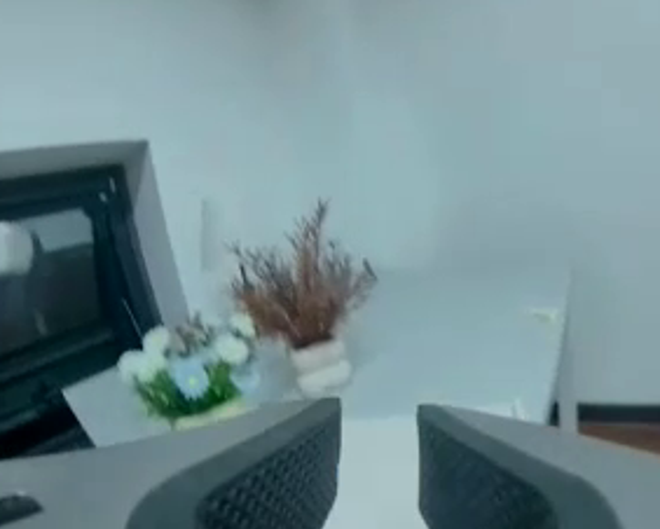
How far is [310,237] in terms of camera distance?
539 millimetres

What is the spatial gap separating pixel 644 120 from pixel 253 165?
1.321 meters

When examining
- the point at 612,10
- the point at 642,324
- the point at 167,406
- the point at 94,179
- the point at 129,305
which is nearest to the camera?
the point at 167,406

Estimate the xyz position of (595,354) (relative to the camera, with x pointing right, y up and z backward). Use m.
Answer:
(0.937, -0.347, -1.040)

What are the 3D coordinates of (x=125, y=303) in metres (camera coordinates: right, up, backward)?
(-0.788, -0.156, -1.293)

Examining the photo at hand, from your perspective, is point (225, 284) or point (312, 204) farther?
point (312, 204)

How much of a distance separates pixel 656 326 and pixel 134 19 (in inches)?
79.04

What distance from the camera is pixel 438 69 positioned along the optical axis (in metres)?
1.101

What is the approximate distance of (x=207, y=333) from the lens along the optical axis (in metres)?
0.461

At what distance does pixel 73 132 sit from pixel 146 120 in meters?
0.222

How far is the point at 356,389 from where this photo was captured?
1.768ft

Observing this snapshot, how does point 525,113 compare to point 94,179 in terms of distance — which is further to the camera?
point 94,179

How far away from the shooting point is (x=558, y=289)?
675 mm

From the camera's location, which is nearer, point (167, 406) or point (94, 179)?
point (167, 406)

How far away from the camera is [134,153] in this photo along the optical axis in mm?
1082

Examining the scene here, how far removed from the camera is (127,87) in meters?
0.948

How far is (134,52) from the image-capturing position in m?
0.951

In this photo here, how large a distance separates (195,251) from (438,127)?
94.1 centimetres

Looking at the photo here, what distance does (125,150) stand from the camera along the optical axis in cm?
104.9

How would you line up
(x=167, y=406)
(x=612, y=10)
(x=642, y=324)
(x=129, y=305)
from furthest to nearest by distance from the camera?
(x=129, y=305), (x=642, y=324), (x=612, y=10), (x=167, y=406)

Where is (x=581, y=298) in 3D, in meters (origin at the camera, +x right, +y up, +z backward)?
(0.851, -0.133, -1.021)

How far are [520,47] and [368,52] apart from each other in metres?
0.568

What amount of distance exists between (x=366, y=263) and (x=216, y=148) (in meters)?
0.682
